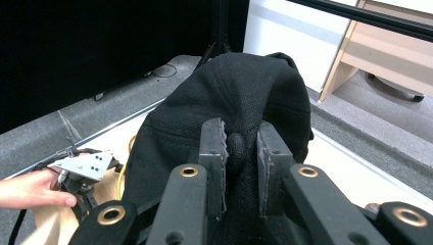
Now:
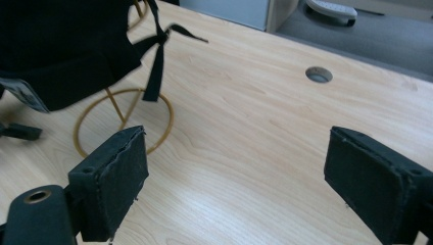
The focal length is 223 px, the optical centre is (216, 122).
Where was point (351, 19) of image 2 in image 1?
[419, 96]
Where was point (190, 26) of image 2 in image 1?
hidden
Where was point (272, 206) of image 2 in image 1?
out of view
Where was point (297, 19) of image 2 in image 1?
[357, 84]
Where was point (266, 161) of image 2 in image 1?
out of view
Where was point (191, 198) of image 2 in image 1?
out of view
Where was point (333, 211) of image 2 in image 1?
out of view
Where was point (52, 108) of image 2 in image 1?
moved
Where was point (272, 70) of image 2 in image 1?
hidden
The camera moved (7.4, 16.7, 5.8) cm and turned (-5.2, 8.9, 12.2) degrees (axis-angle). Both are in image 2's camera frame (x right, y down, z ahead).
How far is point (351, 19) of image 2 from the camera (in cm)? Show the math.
Same point in image 1: (419, 96)
Lens distortion: small
With the camera's turn undone = (419, 96) rotated by (5.2, -8.9, -12.2) degrees = (356, 44)
Disparity in y = 44 - 19 = 25 px
Pixels from centre = 44 - 122 = -78 px
Depth = (focal length × move down - pixels from centre × move ahead) / disparity = (223 × 16.7 - (-78) × 5.8) / 25 = (3724.1 - (-452.4)) / 25 = 4176.5 / 25 = 167.1 cm
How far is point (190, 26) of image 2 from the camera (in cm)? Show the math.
Same point in image 1: hidden, so can't triangulate
Depth by eye ≈ 55.9 cm
